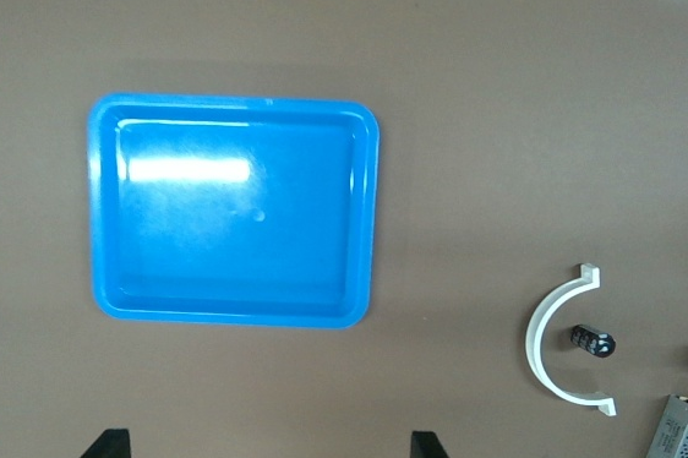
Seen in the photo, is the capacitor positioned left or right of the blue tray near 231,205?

right

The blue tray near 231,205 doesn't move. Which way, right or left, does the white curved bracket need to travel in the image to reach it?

left

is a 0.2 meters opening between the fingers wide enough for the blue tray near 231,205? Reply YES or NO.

NO

